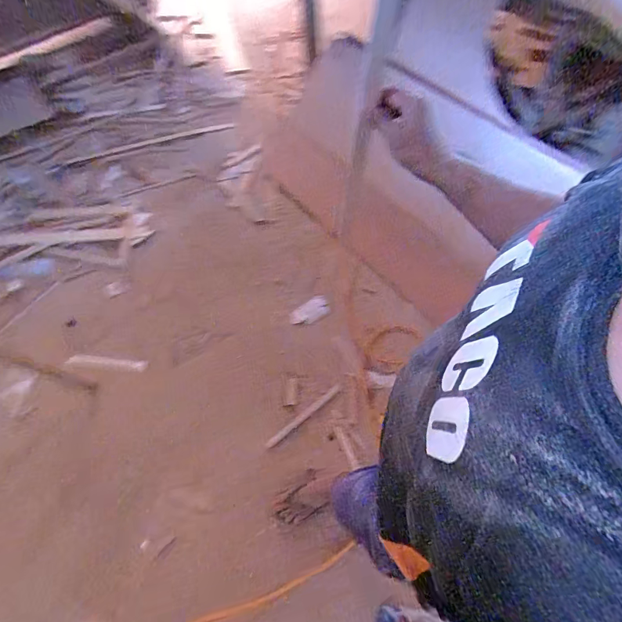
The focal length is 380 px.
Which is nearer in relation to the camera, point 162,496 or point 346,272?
point 162,496

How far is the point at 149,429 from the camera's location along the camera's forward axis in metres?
1.414

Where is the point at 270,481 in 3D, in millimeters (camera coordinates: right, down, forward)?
(-140, 590, 1334)

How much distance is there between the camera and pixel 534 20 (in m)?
1.786

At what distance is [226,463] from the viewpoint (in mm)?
1364

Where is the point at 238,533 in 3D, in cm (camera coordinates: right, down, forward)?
(-23.8, 72.6, 125.5)

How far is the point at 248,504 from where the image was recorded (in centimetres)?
129.4

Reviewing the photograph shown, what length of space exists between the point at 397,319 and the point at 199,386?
2.740 feet

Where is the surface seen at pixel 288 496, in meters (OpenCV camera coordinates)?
(-0.077, 0.625, 1.297)

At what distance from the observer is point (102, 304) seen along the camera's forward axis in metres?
1.701

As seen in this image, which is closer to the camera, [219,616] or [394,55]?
[219,616]

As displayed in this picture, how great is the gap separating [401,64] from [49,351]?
70.24 inches

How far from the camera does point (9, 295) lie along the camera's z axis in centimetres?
175.5

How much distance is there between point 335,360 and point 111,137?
1.888 m

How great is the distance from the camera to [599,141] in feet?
5.522

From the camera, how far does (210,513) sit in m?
1.276

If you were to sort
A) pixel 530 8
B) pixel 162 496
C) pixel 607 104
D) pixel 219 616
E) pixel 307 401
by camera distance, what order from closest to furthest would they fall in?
pixel 219 616 → pixel 162 496 → pixel 307 401 → pixel 530 8 → pixel 607 104

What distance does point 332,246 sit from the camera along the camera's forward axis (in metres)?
1.832

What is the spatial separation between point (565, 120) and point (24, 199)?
2796 millimetres

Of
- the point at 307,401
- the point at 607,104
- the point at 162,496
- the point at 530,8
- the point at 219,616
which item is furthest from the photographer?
the point at 607,104

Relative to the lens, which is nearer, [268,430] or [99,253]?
[268,430]

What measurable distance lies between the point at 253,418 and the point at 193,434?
222mm

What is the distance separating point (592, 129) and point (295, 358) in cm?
165.8
